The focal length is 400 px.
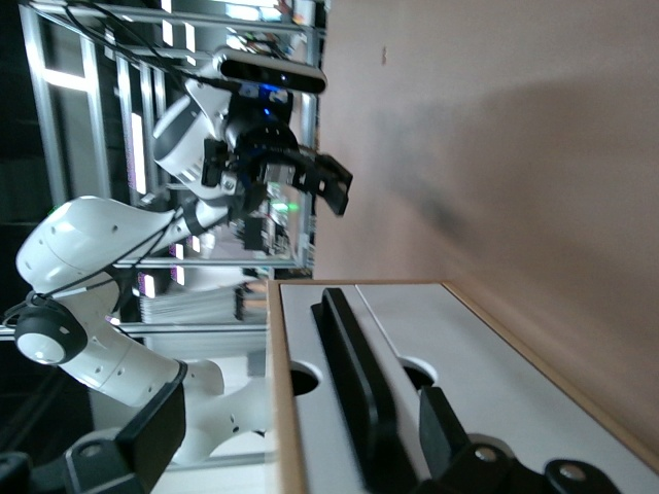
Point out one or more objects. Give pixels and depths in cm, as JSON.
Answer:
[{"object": "handle", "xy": [351, 380], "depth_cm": 23.8}]

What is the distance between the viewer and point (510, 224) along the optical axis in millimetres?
345

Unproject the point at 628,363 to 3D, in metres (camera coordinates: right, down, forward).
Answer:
(0.173, 0.067, 0.230)

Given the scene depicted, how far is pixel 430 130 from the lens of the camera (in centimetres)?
50.2

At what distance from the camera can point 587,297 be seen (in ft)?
0.861

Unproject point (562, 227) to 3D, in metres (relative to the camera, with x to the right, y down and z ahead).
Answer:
(0.166, -0.015, 0.285)

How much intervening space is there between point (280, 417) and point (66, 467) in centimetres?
12.8

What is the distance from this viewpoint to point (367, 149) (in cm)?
77.8

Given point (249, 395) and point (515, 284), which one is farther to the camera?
point (249, 395)

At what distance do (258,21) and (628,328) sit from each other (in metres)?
1.933

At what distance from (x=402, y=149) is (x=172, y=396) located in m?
0.527

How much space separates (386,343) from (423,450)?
162mm

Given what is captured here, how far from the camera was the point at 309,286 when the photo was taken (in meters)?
0.397

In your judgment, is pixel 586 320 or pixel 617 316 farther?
pixel 586 320

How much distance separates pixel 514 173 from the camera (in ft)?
1.111

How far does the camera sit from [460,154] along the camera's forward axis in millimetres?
429

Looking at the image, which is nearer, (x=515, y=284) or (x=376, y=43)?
(x=515, y=284)

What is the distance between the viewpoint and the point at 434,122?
49.2cm
